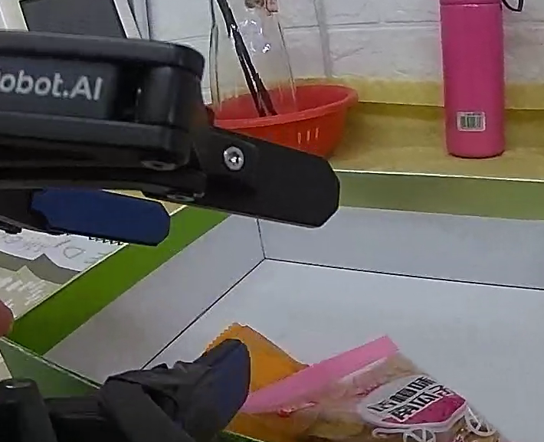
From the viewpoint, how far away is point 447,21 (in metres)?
0.522

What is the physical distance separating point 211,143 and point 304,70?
61.8 cm

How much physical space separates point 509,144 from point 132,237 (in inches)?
18.19

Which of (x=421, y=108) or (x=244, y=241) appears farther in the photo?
(x=421, y=108)

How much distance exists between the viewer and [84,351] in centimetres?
26.6

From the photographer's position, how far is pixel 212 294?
0.353 m

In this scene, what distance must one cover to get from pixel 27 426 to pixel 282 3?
0.686 metres

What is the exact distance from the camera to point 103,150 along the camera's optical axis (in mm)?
92

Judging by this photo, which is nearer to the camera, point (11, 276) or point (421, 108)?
point (11, 276)

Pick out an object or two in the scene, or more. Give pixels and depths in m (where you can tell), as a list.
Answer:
- shallow box (526,198): 0.284 m
- orange snack packet (270,355)

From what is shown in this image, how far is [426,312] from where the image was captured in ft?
1.008

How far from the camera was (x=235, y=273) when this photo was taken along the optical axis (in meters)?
0.373

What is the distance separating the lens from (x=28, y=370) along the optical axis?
0.697 ft

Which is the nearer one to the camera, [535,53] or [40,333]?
[40,333]

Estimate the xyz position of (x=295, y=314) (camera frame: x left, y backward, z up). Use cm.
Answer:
(-1.3, -33.1, -5.4)

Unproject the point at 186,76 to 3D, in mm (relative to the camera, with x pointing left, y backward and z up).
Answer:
(15, -91, 23)

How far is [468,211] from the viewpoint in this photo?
1.000 feet

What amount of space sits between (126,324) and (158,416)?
0.218m
